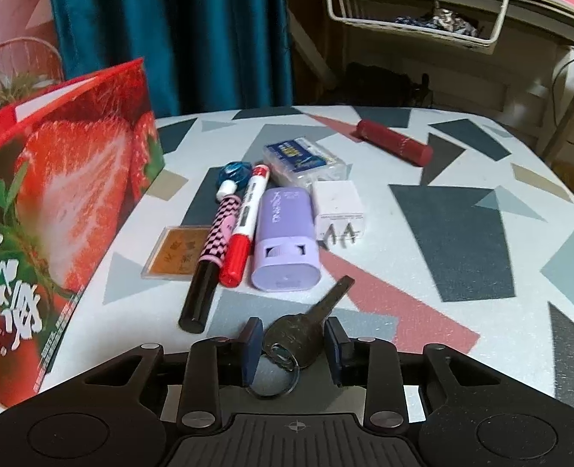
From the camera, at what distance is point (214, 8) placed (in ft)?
1.461

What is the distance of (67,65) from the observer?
433 mm

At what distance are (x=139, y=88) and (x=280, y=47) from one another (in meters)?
0.448

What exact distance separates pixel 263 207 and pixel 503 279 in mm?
188

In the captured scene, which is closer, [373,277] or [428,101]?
[373,277]

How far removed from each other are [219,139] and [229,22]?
0.847ft

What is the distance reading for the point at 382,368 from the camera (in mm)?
74

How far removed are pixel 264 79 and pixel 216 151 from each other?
353 mm

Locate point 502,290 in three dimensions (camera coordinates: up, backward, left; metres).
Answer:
(-0.038, -0.186, -0.151)

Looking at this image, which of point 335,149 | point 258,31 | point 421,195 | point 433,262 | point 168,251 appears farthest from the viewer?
point 258,31

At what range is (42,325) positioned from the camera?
15.3 centimetres

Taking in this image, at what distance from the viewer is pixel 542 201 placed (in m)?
0.270

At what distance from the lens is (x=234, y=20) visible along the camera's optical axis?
50.9cm

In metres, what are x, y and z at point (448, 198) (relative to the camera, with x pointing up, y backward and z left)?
(0.034, -0.275, -0.151)

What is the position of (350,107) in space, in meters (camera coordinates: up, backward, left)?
(0.208, -0.495, -0.103)

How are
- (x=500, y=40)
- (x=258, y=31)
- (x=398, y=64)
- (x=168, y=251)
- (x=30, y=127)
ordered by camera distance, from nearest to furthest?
(x=30, y=127)
(x=168, y=251)
(x=258, y=31)
(x=500, y=40)
(x=398, y=64)

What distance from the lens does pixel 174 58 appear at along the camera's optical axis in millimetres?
495

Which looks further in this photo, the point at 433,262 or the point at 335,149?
the point at 335,149

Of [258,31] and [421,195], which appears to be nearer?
[421,195]

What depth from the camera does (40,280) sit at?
0.156 m

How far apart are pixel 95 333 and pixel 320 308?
14.8 cm

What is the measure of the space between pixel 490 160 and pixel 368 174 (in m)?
0.180

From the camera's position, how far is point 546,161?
0.690 m
